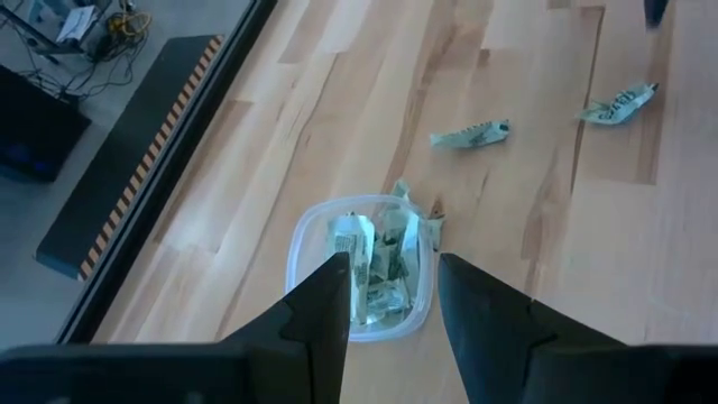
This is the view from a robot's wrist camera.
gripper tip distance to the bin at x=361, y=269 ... 100 millimetres
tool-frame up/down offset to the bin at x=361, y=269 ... 50 millimetres down
